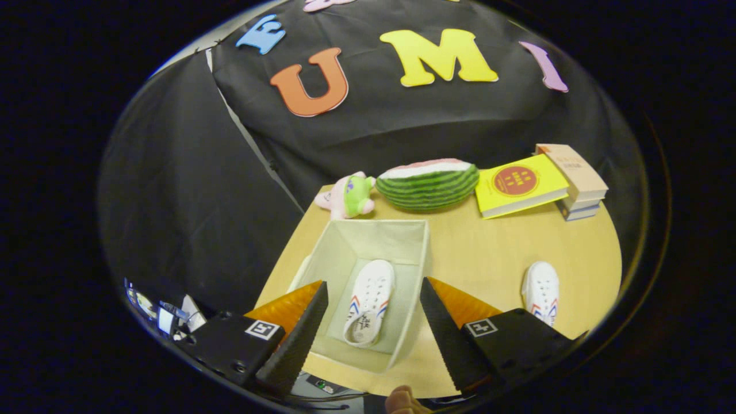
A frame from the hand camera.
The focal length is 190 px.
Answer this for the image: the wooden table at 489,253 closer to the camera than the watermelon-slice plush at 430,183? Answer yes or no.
yes

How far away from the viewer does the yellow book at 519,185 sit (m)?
0.376 meters

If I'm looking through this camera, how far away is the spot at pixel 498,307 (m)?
0.254 meters

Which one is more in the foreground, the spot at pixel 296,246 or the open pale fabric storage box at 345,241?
the open pale fabric storage box at 345,241

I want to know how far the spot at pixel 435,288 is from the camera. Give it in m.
0.122 meters

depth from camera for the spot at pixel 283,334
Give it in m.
0.065 meters

